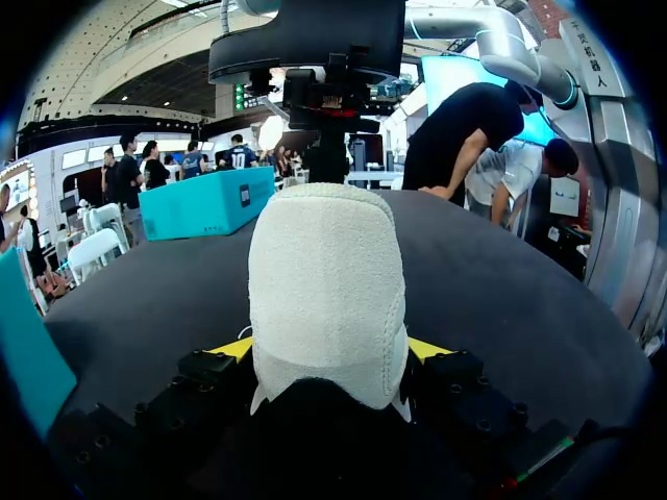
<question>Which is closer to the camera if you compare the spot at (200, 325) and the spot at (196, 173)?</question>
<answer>the spot at (200, 325)</answer>
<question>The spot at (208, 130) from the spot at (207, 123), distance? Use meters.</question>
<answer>0.31 m</answer>
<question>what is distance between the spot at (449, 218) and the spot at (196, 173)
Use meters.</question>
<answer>3.42 m</answer>
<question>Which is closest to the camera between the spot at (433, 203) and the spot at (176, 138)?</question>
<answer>the spot at (433, 203)</answer>
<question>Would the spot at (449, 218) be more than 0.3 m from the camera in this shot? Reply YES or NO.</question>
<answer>YES</answer>
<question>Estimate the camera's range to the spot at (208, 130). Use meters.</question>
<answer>5.72 m</answer>
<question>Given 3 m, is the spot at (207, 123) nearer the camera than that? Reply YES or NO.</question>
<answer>NO</answer>
